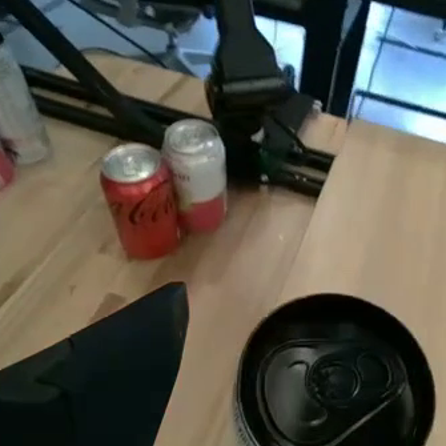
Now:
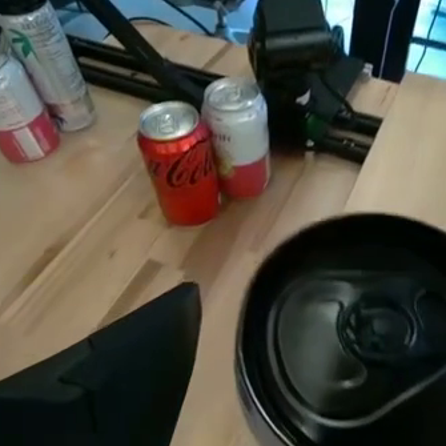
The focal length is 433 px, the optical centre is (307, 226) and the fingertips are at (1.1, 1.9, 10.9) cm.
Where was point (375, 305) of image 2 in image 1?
[330, 364]
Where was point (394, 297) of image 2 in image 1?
[344, 358]
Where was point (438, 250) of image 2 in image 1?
[376, 326]
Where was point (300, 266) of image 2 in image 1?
[277, 336]
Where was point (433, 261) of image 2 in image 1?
[372, 334]
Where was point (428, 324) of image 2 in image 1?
[367, 377]
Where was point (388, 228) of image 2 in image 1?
[340, 305]
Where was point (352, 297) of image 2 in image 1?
[314, 359]
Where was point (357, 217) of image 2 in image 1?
[318, 296]
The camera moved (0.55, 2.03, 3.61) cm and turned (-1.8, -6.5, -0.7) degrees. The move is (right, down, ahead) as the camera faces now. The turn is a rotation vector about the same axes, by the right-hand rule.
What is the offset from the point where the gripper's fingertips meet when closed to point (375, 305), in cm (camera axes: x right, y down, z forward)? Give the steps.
Same point in image 1: (330, 364)
Lens distortion: small
Without the rotation = (330, 364) rotated by (1.8, 6.5, 0.7) degrees = (378, 351)
Shift in y = 351 - 305 = 46 px
Pixels from centre = 351 - 226 = 125 px
Depth = (focal length * move down - pixels from centre * move ahead) / shift = (433 * 2.03 - 125 * 3.61) / 46 = (878.99 - 451.25) / 46 = 427.74 / 46 = 9.3 cm
Right of the camera = (x - centre x) * depth / focal length = (375 - 307) * 9.3 / 433 = 1.5 cm
Down from the camera = (y - centre y) * depth / focal length = (305 - 226) * 9.3 / 433 = 1.7 cm
Offset = (right, down, depth) - fingertips = (1.5, 1.7, 9.3) - (1.1, 1.9, 10.9) = (0.4, -0.2, -1.6) cm
Would the fingertips close on that exact spot? yes
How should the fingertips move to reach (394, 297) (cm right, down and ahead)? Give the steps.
Same point in image 1: (344, 358)
Lens distortion: small
Without the rotation = (344, 358) rotated by (1.8, 6.5, 0.7) degrees = (392, 346)
Shift in y = 346 - 297 = 49 px
Pixels from centre = 346 - 226 = 120 px
Depth = (focal length * move down - pixels from centre * move ahead) / shift = (433 * 2.03 - 120 * 3.61) / 49 = (878.99 - 433.2) / 49 = 445.79 / 49 = 9.1 cm
Right of the camera = (x - centre x) * depth / focal length = (394 - 307) * 9.1 / 433 = 1.8 cm
Down from the camera = (y - centre y) * depth / focal length = (297 - 226) * 9.1 / 433 = 1.5 cm
Offset = (right, down, depth) - fingertips = (1.8, 1.5, 9.1) - (1.1, 1.9, 10.9) = (0.7, -0.4, -1.8) cm
Would the fingertips close on that exact spot? yes
